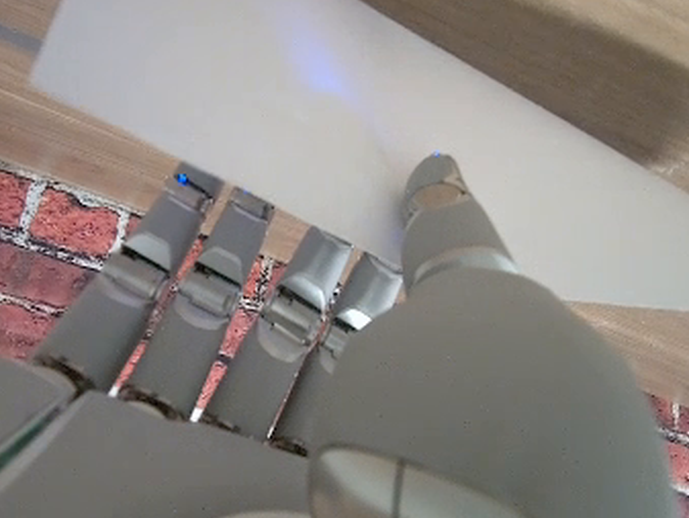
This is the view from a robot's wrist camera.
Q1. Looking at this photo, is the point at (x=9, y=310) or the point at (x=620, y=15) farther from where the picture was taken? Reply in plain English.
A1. My answer is the point at (x=9, y=310).

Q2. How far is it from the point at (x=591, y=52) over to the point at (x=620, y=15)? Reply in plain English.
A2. About 18 mm apart.

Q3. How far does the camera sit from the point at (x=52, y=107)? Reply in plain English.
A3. About 353 mm.

